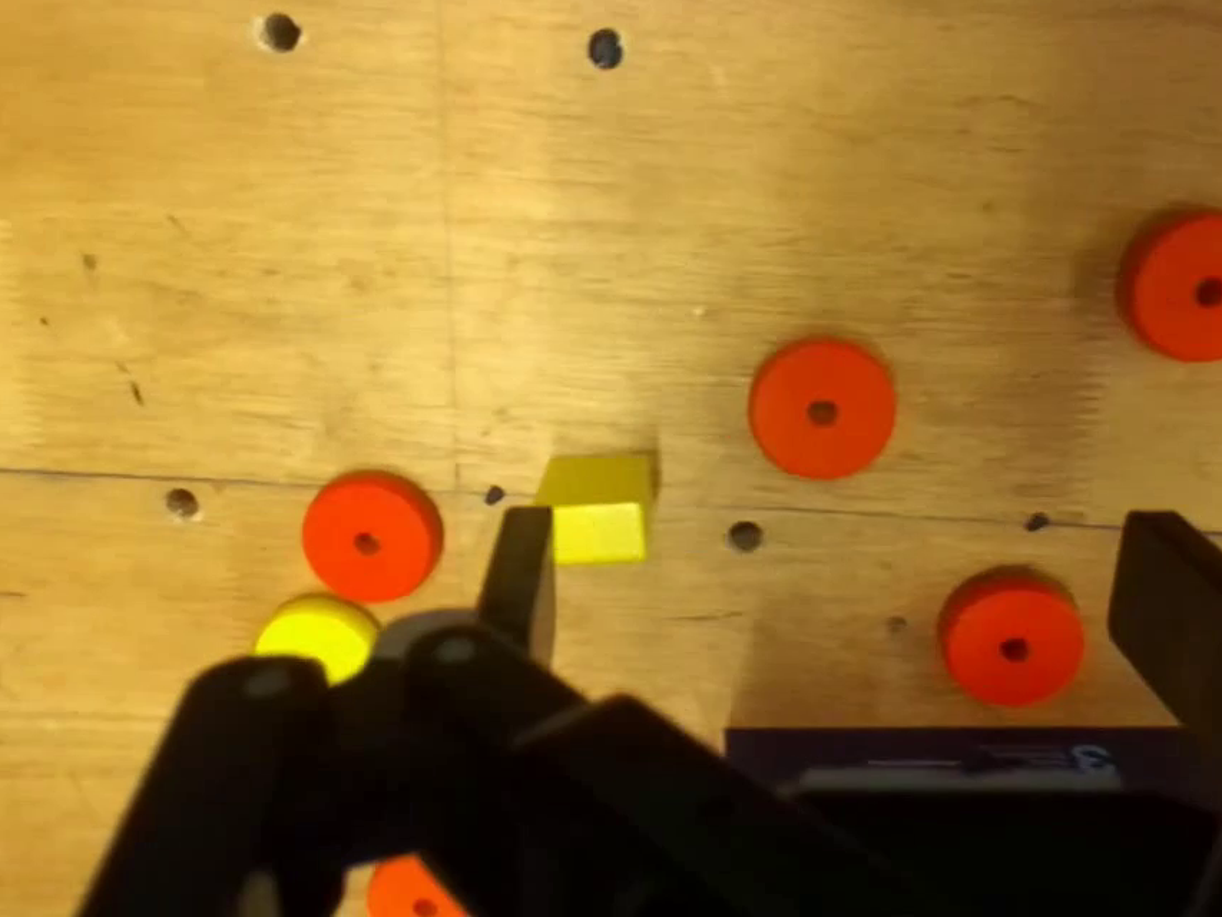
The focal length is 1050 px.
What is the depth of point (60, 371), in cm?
28.9
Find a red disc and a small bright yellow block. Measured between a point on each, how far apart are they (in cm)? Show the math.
Red disc: at (374, 520), depth ~ 28.4 cm
Small bright yellow block: at (598, 485), depth ~ 26.3 cm
Offset across the image ~ 6.2 cm
Depth offset = 28.4 - 26.3 = 2.1 cm
Straight-line distance = sqrt(offset across the image**2 + depth offset**2) = sqrt(6.2**2 + 2.1**2) = 6.5 cm
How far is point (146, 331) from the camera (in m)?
0.28
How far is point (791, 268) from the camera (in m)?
0.26
